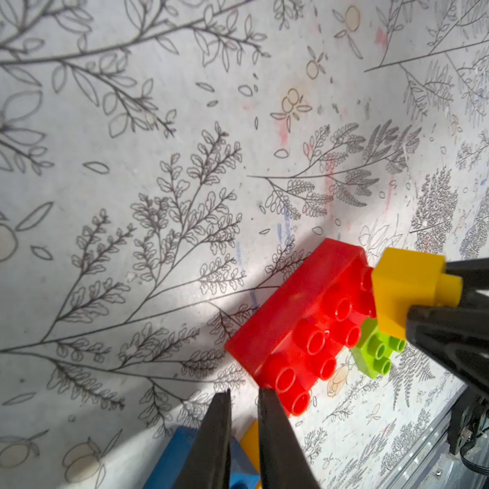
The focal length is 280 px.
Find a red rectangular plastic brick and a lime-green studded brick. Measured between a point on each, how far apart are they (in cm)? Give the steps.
Red rectangular plastic brick: pixel (288, 342), depth ≈ 9.7 cm
Lime-green studded brick: pixel (372, 352), depth ≈ 14.6 cm
Difference in the image plane ≈ 5.7 cm
Depth difference = 14.6 − 9.7 = 4.9 cm
Straight-line distance = √(difference in the image plane² + depth difference²) = √(5.7² + 4.9²) = 7.5 cm
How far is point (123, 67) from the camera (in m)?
0.068
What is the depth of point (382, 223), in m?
0.147
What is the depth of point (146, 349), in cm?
8.8
